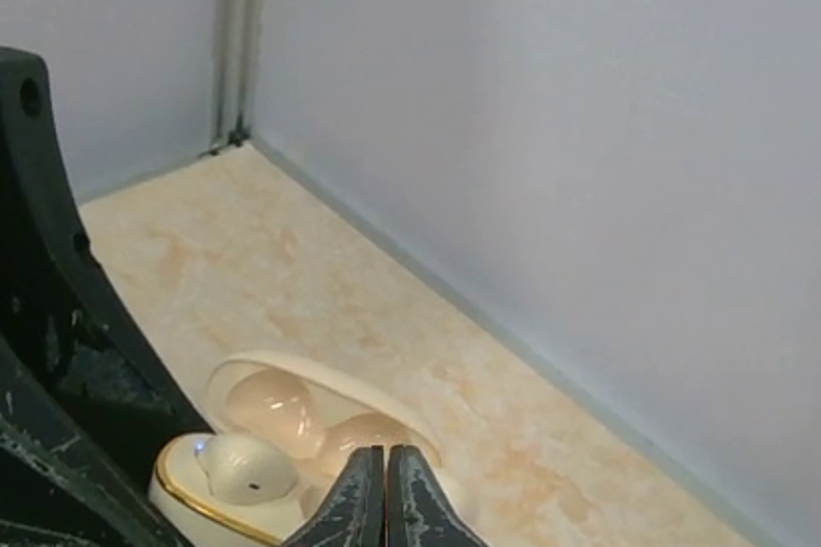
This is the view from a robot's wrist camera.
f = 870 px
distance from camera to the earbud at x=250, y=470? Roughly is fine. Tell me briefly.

Roughly 16 cm from the viewpoint.

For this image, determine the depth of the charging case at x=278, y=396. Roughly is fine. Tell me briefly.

The camera is 18 cm from the charging case at x=278, y=396.

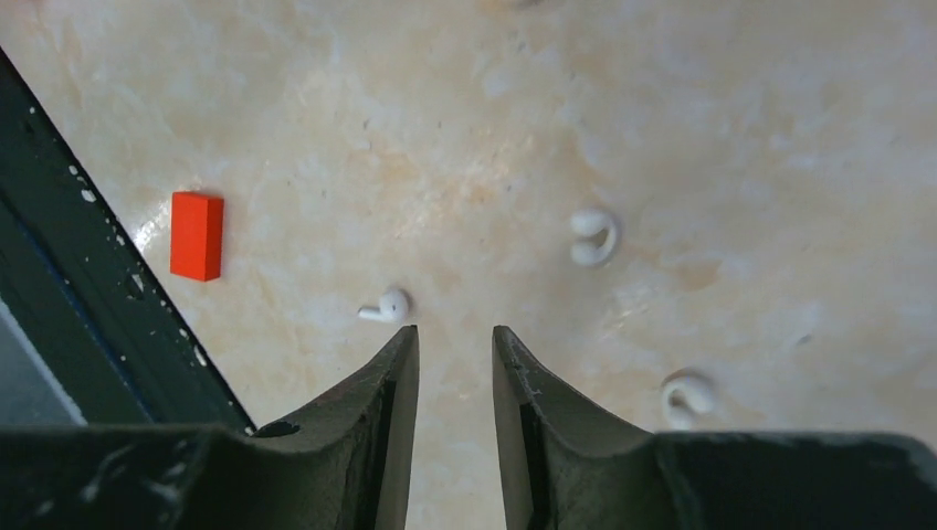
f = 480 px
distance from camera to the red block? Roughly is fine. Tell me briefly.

Roughly 27 cm from the viewpoint.

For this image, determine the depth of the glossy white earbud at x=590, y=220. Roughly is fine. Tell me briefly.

The camera is 23 cm from the glossy white earbud at x=590, y=220.

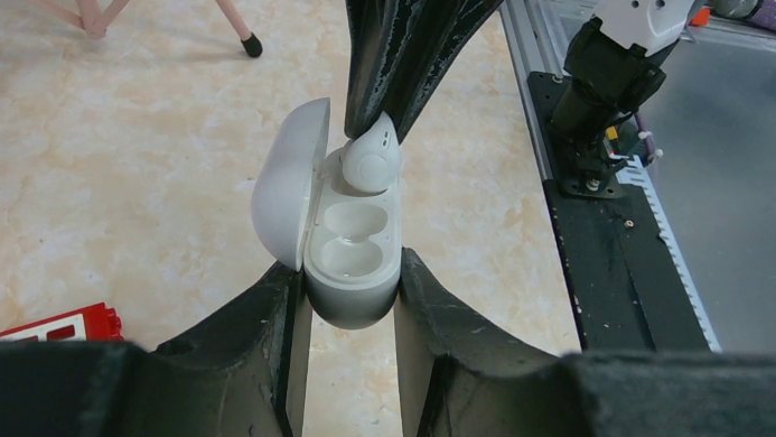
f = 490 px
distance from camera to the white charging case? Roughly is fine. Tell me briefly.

Roughly 12 cm from the viewpoint.

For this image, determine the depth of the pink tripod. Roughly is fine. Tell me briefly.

The camera is 50 cm from the pink tripod.

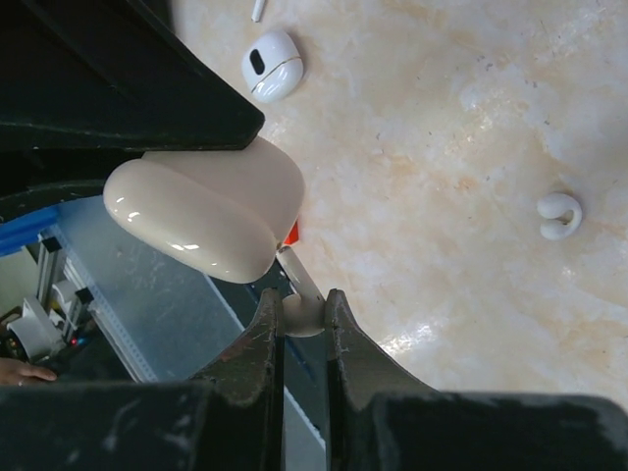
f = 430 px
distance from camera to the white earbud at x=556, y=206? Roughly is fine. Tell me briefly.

Roughly 24 cm from the viewpoint.

